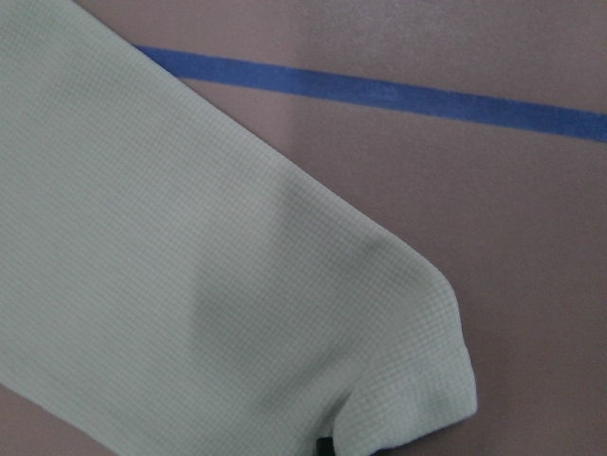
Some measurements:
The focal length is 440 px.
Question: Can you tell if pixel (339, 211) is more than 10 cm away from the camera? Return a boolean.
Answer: True

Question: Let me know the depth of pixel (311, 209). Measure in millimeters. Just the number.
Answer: 166

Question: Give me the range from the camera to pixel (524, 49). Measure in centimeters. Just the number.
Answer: 16.3

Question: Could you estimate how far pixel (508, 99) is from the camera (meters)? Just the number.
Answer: 0.163

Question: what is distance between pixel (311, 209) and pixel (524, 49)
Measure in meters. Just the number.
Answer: 0.099

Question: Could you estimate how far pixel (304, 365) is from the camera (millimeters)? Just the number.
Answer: 164

